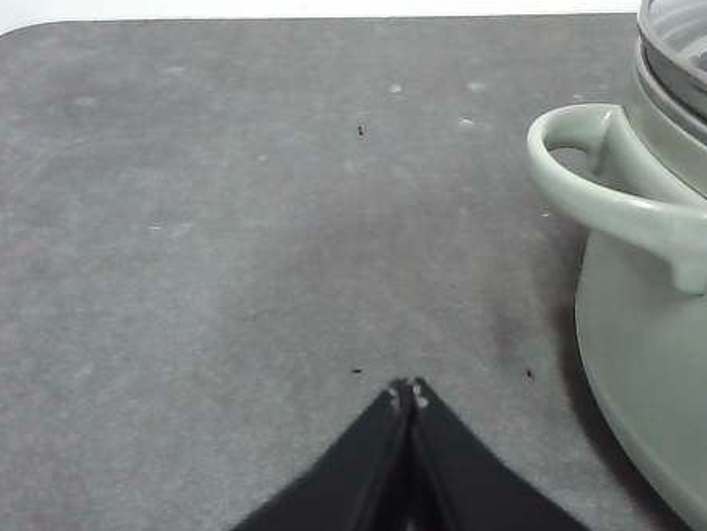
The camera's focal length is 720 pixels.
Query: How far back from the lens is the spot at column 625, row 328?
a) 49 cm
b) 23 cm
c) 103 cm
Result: b) 23 cm
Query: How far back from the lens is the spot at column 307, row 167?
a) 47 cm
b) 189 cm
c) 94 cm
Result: a) 47 cm
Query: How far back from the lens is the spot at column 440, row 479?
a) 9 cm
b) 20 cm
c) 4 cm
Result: a) 9 cm
